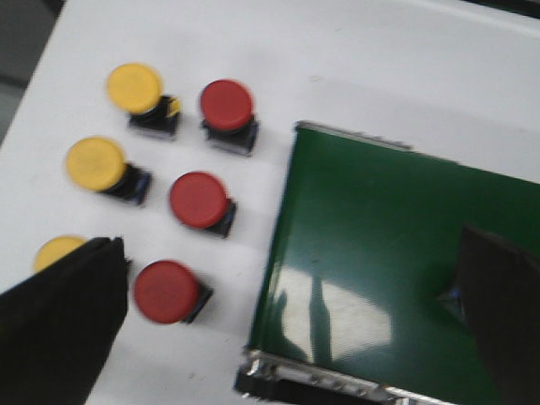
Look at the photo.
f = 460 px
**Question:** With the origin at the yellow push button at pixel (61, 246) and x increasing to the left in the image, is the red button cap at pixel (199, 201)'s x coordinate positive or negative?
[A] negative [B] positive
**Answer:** [A] negative

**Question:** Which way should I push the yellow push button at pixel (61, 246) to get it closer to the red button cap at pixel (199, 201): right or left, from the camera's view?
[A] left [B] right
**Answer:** [B] right

